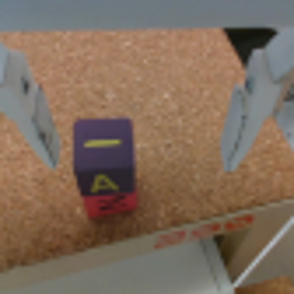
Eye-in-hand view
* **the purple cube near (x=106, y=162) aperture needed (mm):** 32
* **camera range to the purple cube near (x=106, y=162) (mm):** 201
